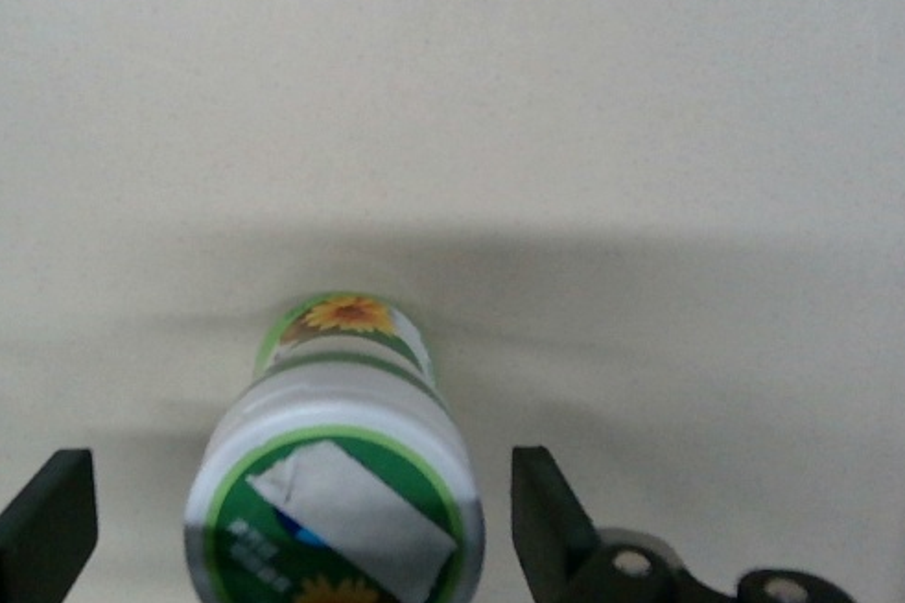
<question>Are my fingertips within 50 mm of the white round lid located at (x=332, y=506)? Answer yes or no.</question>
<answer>Yes</answer>
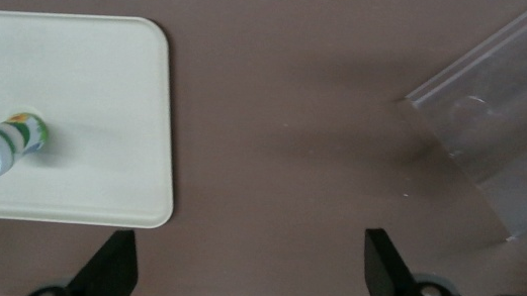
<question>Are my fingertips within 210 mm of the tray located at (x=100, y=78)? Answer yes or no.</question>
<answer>No</answer>
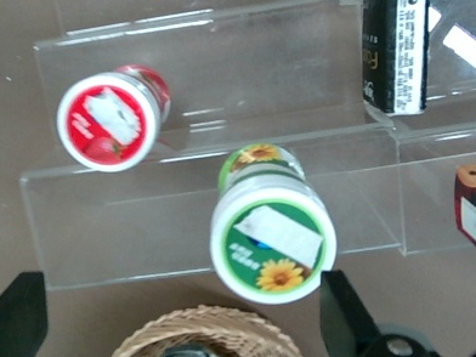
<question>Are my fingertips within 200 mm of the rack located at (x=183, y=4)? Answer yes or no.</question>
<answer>No</answer>
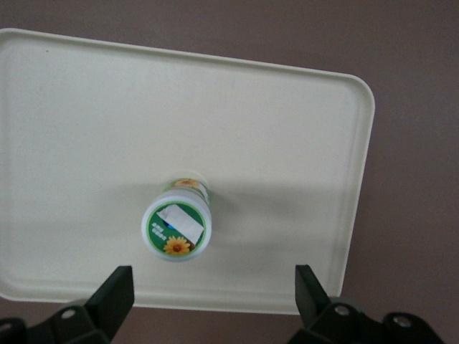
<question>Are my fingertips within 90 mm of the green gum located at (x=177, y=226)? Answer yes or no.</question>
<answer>Yes</answer>
